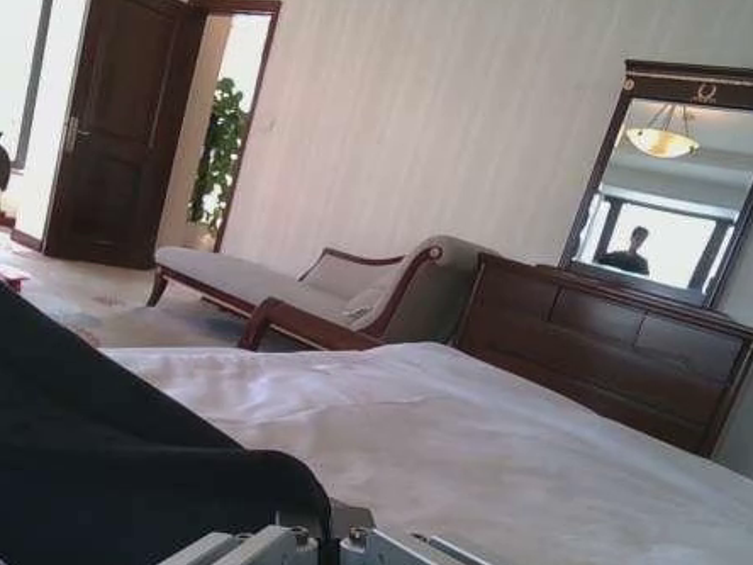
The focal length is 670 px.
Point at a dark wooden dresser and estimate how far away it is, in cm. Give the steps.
Location: (652, 362)
Edges: (475, 286), (736, 396)
Size in pixels = √((736 - 475)² + (396 - 286)²) = 283 px
Physical size ≈ 111.6 cm
Distance = focal length · physical size / size in pixels = 670 · 111.6 / 283 = 264.2 cm
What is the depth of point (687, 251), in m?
2.908
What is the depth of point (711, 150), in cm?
284.0
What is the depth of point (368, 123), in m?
3.996
